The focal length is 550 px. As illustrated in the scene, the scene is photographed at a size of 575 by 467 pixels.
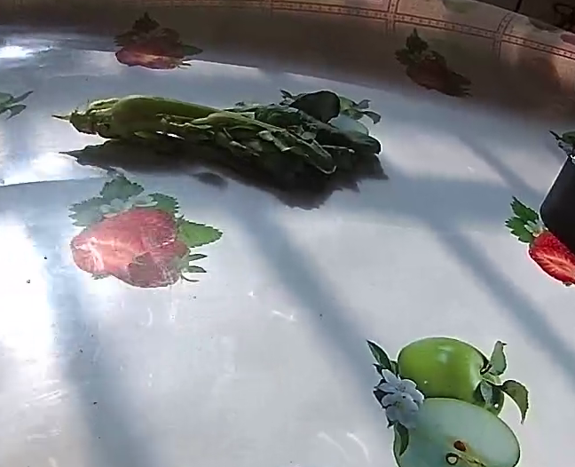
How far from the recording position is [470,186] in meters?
0.363

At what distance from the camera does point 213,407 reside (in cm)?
19.4

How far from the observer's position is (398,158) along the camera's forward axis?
36.8 centimetres

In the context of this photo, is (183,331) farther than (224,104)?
No

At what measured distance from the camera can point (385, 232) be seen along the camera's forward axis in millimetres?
298

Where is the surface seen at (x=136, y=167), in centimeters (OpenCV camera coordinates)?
(-8.7, -4.1, 30.9)

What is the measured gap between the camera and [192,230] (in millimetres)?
272

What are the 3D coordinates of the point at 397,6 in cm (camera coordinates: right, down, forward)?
(10.4, -23.1, 50.5)

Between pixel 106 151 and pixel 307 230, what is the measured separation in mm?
133

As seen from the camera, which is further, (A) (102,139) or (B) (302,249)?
(A) (102,139)

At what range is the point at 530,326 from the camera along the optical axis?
26.2 centimetres

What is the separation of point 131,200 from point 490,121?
329 mm

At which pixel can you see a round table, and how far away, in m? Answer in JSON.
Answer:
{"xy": [157, 375], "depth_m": 0.201}

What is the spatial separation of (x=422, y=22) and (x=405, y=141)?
20.1cm

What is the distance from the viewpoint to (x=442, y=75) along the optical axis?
51.1cm

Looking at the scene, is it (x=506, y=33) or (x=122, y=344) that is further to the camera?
(x=506, y=33)

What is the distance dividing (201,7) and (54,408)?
40.6cm

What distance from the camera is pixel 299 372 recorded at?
21.4 centimetres
